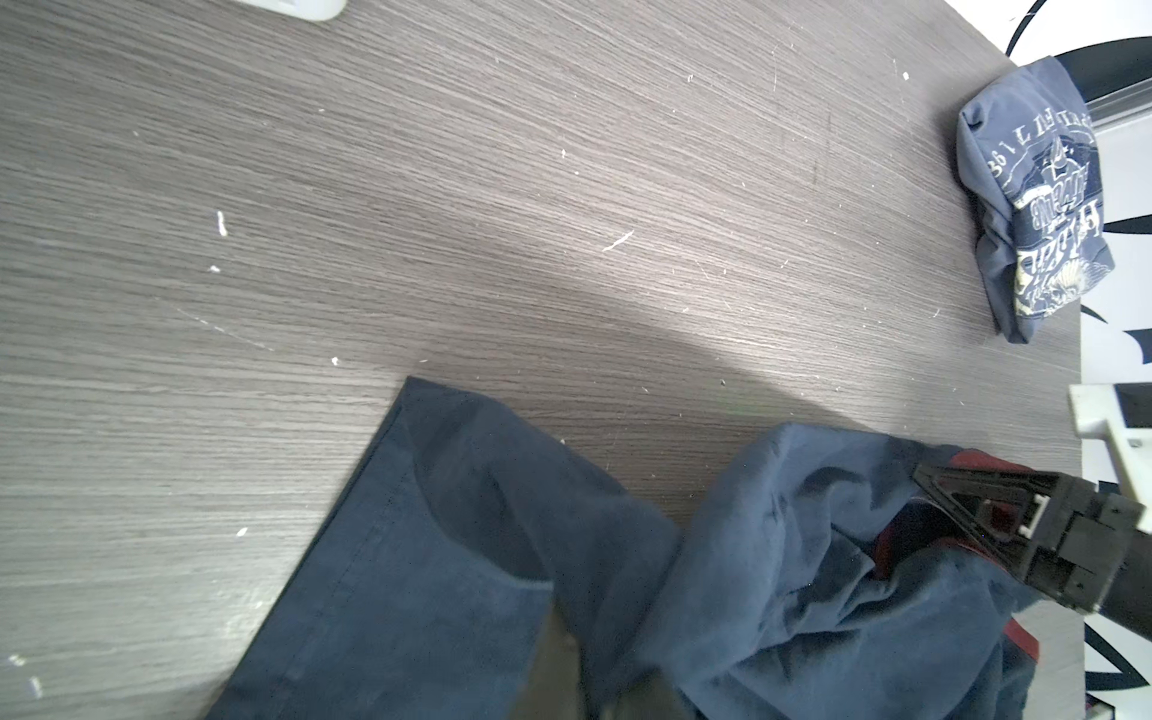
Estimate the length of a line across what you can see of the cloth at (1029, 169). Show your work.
True size ≈ 22.9 cm
Endpoints: (1010, 73), (1058, 308)
Size in pixels = √((1058 - 1010)² + (308 - 73)²) = 240 px
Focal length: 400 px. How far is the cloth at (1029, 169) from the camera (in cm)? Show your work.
Depth = focal length × true size / size in pixels = 400 × 22.9 / 240 = 38.2 cm
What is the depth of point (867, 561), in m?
0.27
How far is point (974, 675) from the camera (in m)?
0.28
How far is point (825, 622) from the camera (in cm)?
25.5
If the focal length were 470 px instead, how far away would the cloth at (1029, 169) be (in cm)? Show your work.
Depth = focal length × true size / size in pixels = 470 × 22.9 / 240 = 44.8 cm
